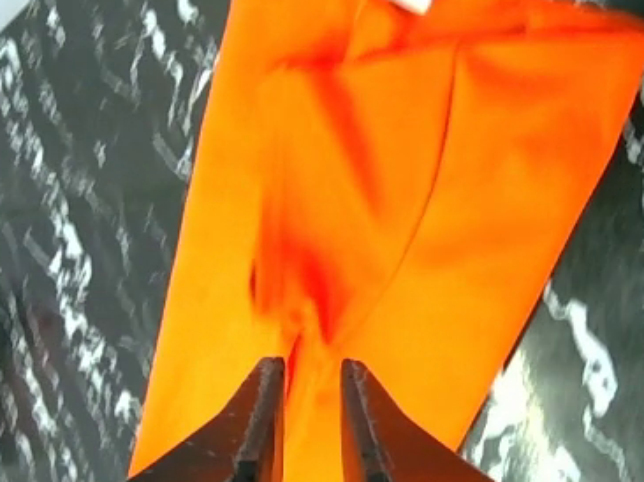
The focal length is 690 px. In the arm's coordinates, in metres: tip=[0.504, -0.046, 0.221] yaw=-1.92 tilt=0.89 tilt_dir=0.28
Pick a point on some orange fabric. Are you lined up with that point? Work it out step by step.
Orange fabric: pixel (400, 167)
Where the gripper would land if lowered straight down: (586, 250)
Error right in the image ≈ -0.085 m
Error up in the image ≈ 0.036 m
Image right, in the arm's axes = (cos(yaw), sin(yaw)) = (cos(-1.92), sin(-1.92)) = (-0.342, -0.940)
Image up, in the arm's axes = (-sin(yaw), cos(yaw)) = (0.940, -0.342)
Move = error right * image right + error up * image up = -0.085 * (-0.342, -0.940) + 0.036 * (0.940, -0.342) = (0.063, 0.068) m
Goal = tip + move = (0.504, -0.046) + (0.063, 0.068) = (0.567, 0.022) m
Distance to move = sqrt(0.063^2 + 0.068^2) = 0.093 m
Lined up (within 0.02 m)? 0.093 >= 0.02, so no
